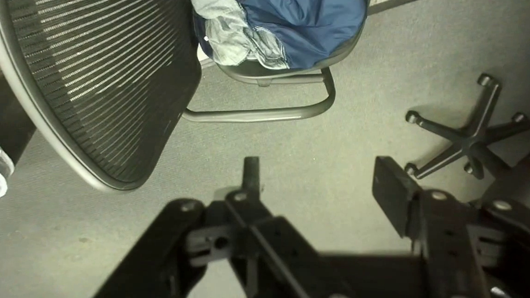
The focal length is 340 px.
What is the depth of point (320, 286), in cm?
7.4
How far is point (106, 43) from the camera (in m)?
0.503
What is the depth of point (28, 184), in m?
1.729
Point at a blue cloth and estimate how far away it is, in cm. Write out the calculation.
Location: (308, 8)
Endpoints: (246, 16), (364, 16)
Size in pixels = 364 - 246 = 118 px
True size ≈ 26.4 cm
Distance = focal length · true size / size in pixels = 340 · 26.4 / 118 = 76.1 cm
